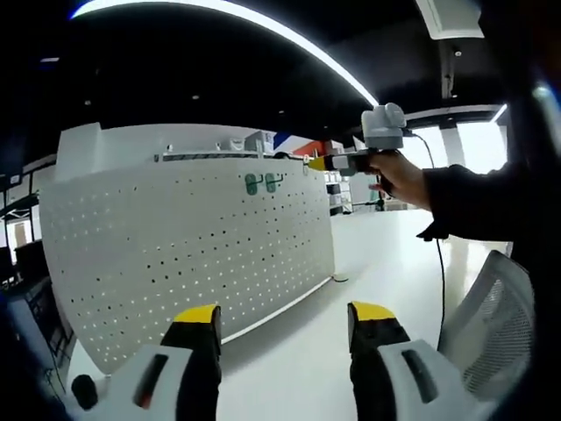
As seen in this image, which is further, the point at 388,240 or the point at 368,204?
the point at 368,204

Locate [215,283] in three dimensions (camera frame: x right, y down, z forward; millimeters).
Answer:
(-126, 123, 317)

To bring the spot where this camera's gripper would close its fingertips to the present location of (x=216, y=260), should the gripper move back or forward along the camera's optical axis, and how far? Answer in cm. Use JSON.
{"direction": "forward", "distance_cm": 19.7}

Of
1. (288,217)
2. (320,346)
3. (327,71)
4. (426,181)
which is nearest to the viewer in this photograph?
(426,181)

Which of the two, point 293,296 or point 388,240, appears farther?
point 388,240

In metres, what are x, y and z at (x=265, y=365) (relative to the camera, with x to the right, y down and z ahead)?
(-0.031, 0.257, 0.249)

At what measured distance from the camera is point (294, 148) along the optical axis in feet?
14.382

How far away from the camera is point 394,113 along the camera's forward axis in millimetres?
207

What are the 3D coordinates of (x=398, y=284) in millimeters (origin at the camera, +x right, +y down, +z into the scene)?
(323, 185, 422)

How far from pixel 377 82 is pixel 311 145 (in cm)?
257.3

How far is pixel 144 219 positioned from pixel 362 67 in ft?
10.972

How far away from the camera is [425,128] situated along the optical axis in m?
3.718

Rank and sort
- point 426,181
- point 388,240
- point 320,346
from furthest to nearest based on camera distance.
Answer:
point 388,240, point 320,346, point 426,181

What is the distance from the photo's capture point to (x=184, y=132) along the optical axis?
2451 millimetres

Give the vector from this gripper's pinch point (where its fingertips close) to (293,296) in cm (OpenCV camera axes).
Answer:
(3.0, 15.5, 33.1)

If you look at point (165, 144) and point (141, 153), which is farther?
point (165, 144)

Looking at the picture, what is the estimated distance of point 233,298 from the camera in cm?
34.0

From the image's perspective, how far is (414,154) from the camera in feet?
13.522

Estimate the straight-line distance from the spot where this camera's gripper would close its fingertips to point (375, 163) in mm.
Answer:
237

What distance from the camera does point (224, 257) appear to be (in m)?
0.334

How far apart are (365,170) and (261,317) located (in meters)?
0.375

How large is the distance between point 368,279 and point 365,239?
1.541 feet

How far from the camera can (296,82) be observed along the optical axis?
7.782 feet

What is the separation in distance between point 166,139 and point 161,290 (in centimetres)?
286.5

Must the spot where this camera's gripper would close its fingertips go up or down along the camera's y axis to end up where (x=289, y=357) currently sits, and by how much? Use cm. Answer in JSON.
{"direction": "down", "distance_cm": 19.8}

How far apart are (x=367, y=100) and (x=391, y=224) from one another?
2652 mm

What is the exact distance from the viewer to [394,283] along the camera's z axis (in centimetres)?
43.3
